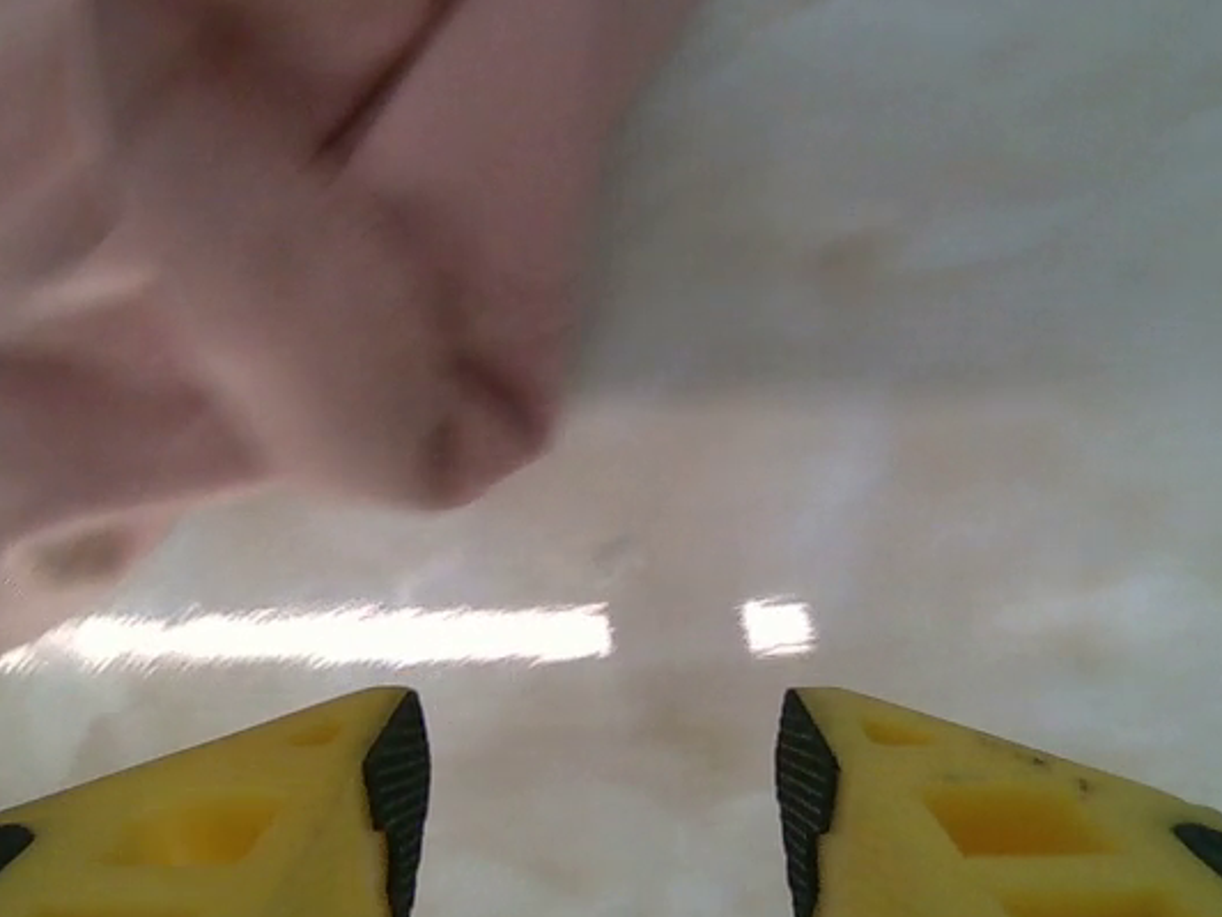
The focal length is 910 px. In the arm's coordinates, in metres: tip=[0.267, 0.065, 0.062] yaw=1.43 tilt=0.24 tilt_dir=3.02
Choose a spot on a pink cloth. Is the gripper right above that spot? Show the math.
Pink cloth: pixel (240, 111)
Spot straight below the gripper: (604, 540)
Offset right in the picture ≈ -0.050 m
Offset up in the picture ≈ 0.066 m
Picture right, in the arm's axes = (cos(yaw), sin(yaw)) = (cos(1.43), sin(1.43)) = (0.140, 0.990)
Picture up, in the arm's axes = (-sin(yaw), cos(yaw)) = (-0.990, 0.140)
Move = offset right × picture right + offset up × picture up = -0.050 × (0.140, 0.990) + 0.066 × (-0.990, 0.140) = (-0.072, -0.040) m
Goal = tip + move = (0.267, 0.065) + (-0.072, -0.040) = (0.195, 0.025) m
Length of the move = √((-0.072)² + (-0.040)²) = 0.082 m
Lined up (within 0.02 m)? 0.082 ≥ 0.02, so no
